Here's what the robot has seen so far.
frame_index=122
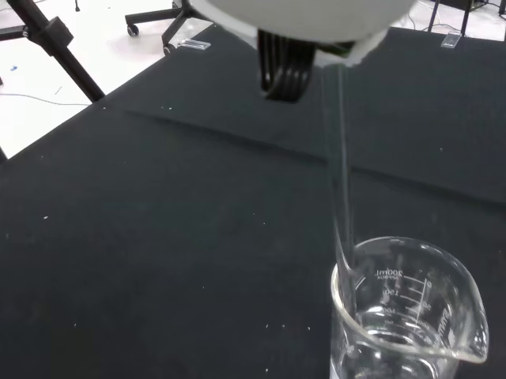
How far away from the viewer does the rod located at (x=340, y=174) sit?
It's about 440 millimeters away.
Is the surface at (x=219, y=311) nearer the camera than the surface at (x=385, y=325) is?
No.
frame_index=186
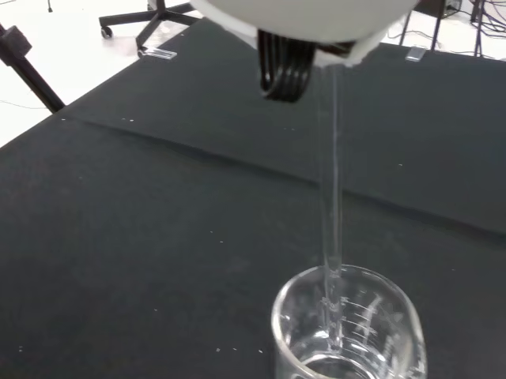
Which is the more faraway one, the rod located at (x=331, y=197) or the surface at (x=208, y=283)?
Probably the rod located at (x=331, y=197).
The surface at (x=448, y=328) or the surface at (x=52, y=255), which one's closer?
the surface at (x=448, y=328)
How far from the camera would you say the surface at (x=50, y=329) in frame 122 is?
The depth is 342 millimeters.
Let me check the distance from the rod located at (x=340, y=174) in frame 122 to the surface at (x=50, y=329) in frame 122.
Looks like 267 millimeters.
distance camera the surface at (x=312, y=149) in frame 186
The depth is 498 millimeters.
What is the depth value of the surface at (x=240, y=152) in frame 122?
I'd estimate 488 millimeters.
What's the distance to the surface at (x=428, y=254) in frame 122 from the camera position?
Around 249 millimeters.
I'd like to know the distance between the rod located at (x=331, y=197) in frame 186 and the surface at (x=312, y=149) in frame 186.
85 millimeters
